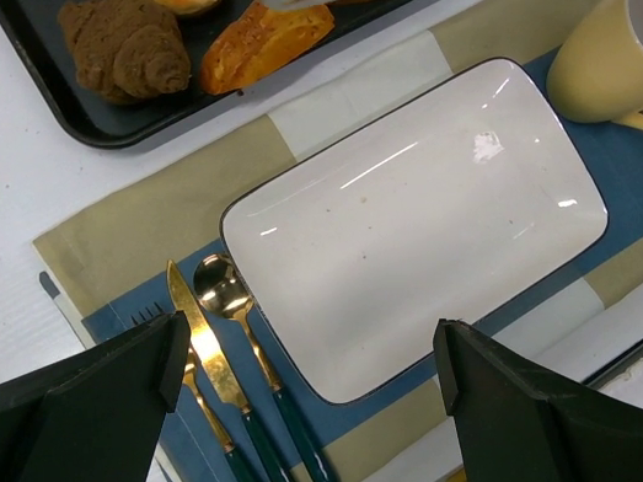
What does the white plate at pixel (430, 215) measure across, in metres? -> around 0.154 m
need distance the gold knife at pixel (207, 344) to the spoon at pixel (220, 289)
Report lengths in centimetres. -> around 3.9 cm
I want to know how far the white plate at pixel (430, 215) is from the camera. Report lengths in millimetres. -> around 349 mm
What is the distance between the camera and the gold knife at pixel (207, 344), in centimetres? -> around 32.8 cm
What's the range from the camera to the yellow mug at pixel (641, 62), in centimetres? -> around 28.2 cm
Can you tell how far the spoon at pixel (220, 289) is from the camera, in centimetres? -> around 32.4 cm
